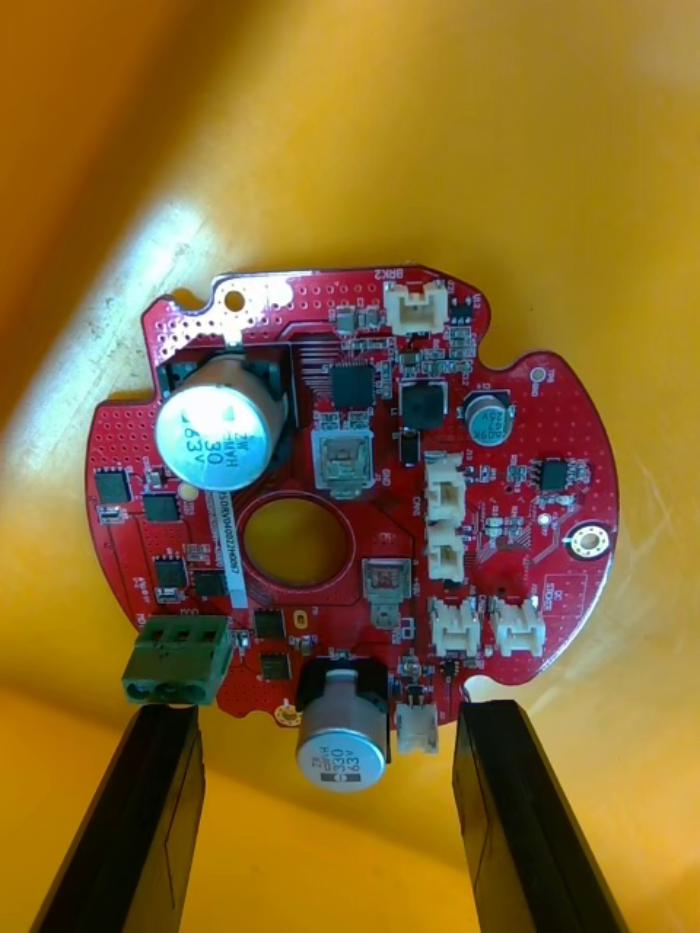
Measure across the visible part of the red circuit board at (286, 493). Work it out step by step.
Physical size ≈ 9.0 cm
Edge pixels: (86, 493), (617, 493)
Size in the image = 617 - 86 = 531 px
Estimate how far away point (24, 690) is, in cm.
12.0
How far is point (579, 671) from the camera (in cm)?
13.1
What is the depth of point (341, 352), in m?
0.09
